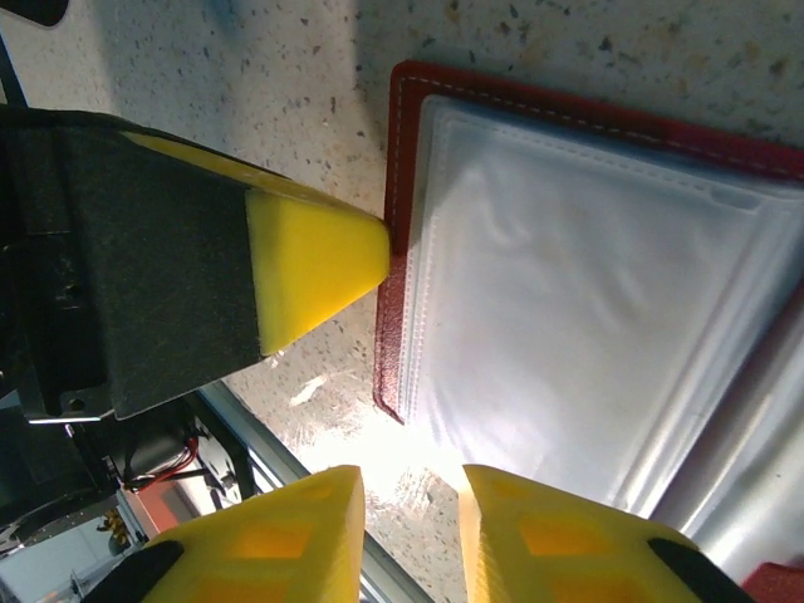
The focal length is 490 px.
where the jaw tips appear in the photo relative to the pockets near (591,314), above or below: below
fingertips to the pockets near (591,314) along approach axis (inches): 0.4
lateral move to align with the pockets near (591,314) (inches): right: 1.2
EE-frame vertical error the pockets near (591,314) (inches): up: 1.3
